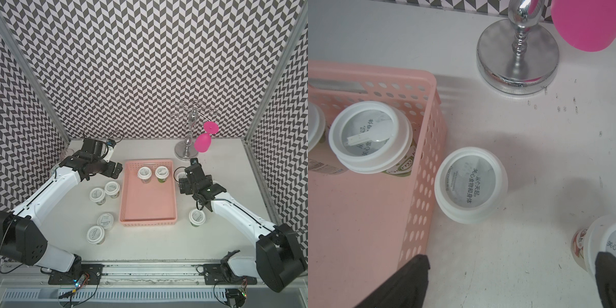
Depth of the cup at (470,185) from the viewer?
A) 7.9 cm B) 17.0 cm C) 3.7 cm
B
Check whether the spot at (366,49) lies at a greater depth than the spot at (425,236).
A) No B) Yes
B
Is the spot at (525,138) located more distant from the camera compared to the spot at (506,287)?
A) Yes B) No
A
Depth reading at the spot at (598,76)?
A) 28.2 cm B) 42.2 cm
A
what is distance of the spot at (333,264) to the camera
A) 23.2 cm B) 33.8 cm C) 15.9 cm D) 49.3 cm
A
Is the spot at (549,236) at less than 11 cm from the camera?
A) No B) Yes
A
How far is the spot at (333,264) to the cup at (470,185)?
A) 85.1 cm B) 8.9 cm C) 40.2 cm D) 18.9 cm
D
